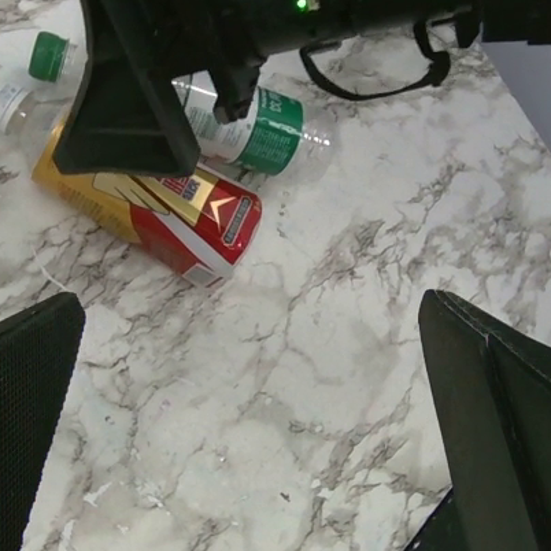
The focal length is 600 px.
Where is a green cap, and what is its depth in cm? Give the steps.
Pixel: (48, 54)
Endpoints: (42, 80), (53, 35)
Span in the image = sqrt((53 - 42)^2 + (80 - 35)^2) = 46 px
Real span ≈ 3.0 cm
Distance from the camera = focal length * real span / span in the image = 600 * 3.0 / 46 = 39.1 cm
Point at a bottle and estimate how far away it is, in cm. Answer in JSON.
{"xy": [274, 143], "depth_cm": 44.0}
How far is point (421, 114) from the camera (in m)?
0.618
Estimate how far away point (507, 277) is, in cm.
59.9
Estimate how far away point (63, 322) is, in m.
0.136
